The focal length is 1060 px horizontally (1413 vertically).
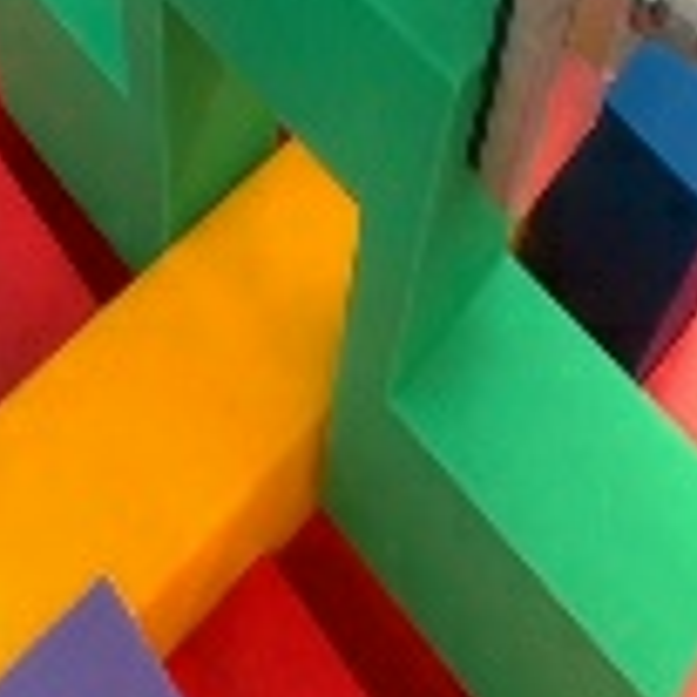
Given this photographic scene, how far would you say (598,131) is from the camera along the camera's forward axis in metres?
0.19

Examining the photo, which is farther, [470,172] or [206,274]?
[206,274]

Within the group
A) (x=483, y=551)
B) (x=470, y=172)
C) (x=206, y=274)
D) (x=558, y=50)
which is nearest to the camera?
(x=558, y=50)

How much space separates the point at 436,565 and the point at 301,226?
2.06 inches

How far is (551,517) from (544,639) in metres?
0.01

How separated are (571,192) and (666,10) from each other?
9.4 centimetres

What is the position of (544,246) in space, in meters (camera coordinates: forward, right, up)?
(0.215, 0.039, 0.016)

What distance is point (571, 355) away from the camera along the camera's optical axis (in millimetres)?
180

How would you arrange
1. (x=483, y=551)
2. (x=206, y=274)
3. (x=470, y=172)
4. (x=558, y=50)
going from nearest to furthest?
(x=558, y=50) → (x=470, y=172) → (x=483, y=551) → (x=206, y=274)

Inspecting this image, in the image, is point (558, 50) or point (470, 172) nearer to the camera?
point (558, 50)

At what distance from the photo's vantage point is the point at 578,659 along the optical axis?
16.6 centimetres

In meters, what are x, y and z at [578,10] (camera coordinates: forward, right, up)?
(0.112, 0.024, 0.027)

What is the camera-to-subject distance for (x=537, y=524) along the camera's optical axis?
0.547 feet

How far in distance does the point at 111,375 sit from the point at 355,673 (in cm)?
6.0

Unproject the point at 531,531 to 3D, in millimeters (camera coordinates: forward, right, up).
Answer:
(166, 27, -20)

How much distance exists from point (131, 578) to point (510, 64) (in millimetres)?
89

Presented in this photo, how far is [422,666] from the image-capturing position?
0.20m

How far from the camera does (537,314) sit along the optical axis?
182mm

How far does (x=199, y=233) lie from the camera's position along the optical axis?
197mm

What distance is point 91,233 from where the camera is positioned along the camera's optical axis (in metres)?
0.24

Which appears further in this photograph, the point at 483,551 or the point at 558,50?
the point at 483,551

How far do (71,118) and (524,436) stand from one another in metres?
0.10

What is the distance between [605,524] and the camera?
0.17 m
